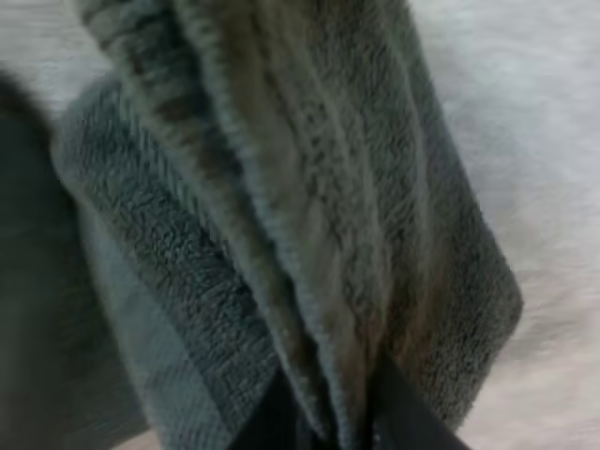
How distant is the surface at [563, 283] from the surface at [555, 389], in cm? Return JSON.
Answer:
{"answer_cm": 4.4}
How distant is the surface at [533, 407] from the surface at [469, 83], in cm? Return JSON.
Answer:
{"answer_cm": 12.7}
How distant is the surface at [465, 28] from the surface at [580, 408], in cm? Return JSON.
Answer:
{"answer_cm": 15.1}
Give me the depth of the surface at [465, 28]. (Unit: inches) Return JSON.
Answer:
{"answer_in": 7.4}
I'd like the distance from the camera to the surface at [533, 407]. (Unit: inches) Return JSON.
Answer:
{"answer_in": 8.9}
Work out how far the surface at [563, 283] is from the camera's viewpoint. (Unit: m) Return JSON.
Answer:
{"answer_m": 0.213}
